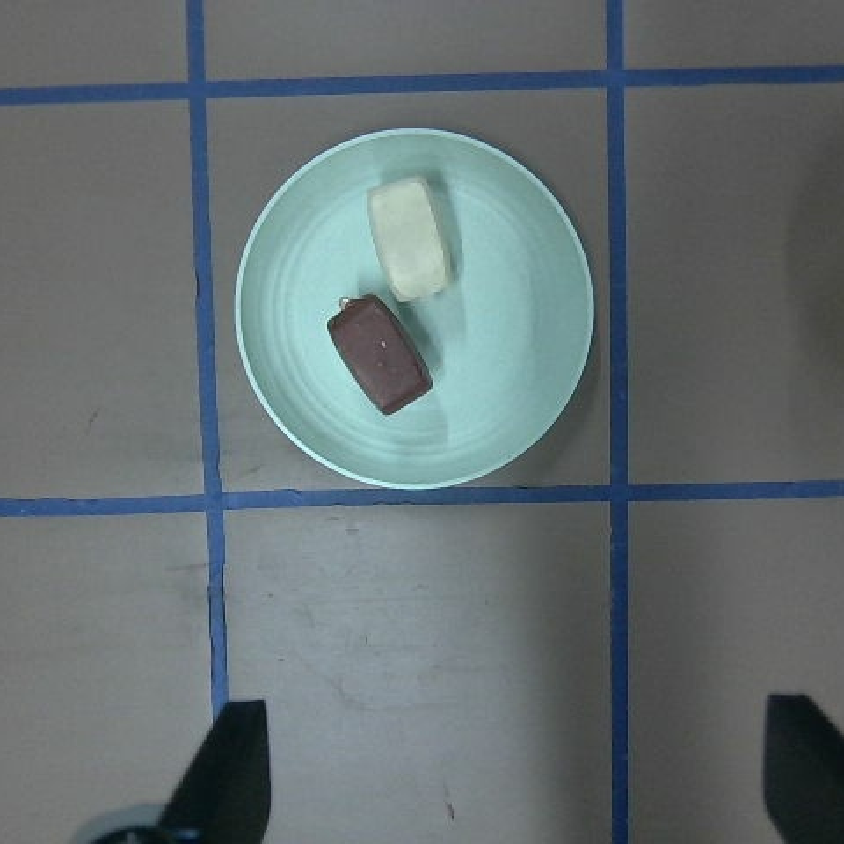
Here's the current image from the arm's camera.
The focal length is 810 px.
the brown bun located at (378, 352) offset left or right of the fingertips (m; use signs: + is right):
-0.049
end effector tip to the cream bun located at (410, 240) distance (m):
0.310
axial distance tip to the brown bun located at (378, 352) (m):
0.281
Wrist-cam up/down from the gripper axis toward the brown bun located at (378, 352):
up
